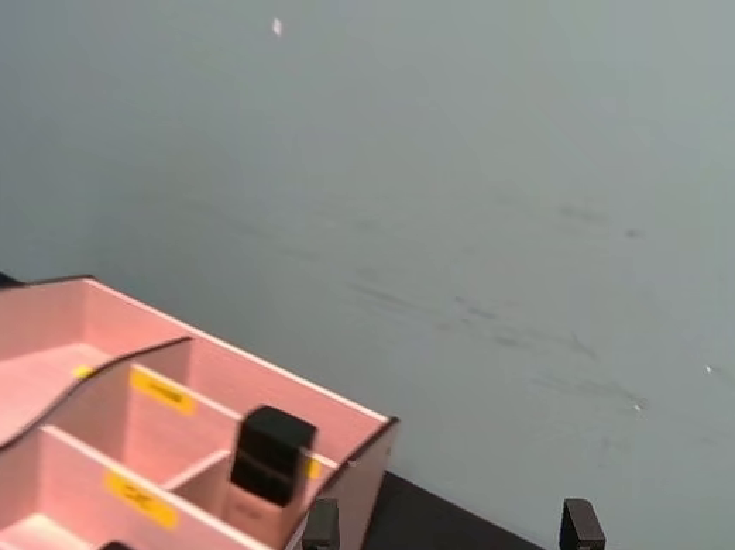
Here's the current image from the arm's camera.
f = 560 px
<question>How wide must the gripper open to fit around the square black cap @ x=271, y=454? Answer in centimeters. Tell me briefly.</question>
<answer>In reality, the square black cap @ x=271, y=454 is 4.2 cm wide.</answer>
